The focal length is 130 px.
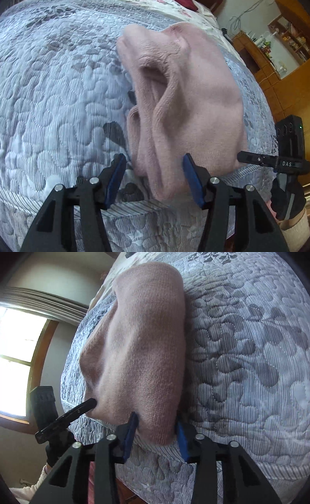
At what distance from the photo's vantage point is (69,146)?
0.100 m

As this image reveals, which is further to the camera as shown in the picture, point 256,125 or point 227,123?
point 256,125

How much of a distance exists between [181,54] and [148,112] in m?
0.109

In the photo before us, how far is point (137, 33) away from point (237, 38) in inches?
99.34

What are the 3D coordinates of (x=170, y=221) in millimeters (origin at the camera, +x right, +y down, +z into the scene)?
(20, 123, 129)

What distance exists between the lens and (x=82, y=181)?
98 millimetres

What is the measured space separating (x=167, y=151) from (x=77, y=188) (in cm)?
8.0

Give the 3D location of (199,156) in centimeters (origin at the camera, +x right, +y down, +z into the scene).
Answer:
(5.2, 3.6, 13.9)

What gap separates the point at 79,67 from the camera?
0.143 metres

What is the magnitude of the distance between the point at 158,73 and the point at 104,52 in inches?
5.30

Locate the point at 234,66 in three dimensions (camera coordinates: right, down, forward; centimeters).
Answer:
(37.7, -28.4, 46.7)

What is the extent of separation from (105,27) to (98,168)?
32.1 centimetres

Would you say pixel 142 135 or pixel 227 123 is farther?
pixel 227 123

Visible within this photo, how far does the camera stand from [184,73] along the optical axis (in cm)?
15.2

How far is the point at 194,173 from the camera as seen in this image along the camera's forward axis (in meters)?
0.088

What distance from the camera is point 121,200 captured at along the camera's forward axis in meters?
0.114

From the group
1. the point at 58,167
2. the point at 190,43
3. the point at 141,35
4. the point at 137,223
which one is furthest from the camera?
the point at 190,43

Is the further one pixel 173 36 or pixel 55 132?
pixel 173 36

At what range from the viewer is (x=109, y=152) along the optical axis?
0.414ft

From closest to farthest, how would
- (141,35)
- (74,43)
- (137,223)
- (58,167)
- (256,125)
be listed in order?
(58,167)
(137,223)
(141,35)
(74,43)
(256,125)

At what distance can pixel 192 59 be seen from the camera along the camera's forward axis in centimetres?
18.4

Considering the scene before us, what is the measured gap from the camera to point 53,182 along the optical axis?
0.262 ft

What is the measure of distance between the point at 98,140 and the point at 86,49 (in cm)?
16.4
